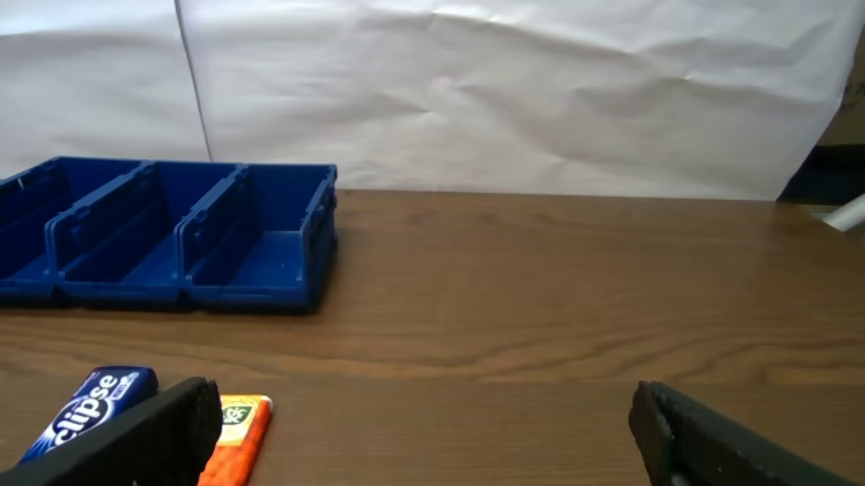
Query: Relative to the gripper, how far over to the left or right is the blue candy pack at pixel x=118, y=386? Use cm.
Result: Just about 19.6 cm left.
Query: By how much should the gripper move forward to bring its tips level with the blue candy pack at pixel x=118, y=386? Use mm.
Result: Close to 122 mm.
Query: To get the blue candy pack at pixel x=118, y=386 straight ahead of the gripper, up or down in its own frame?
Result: Move down.
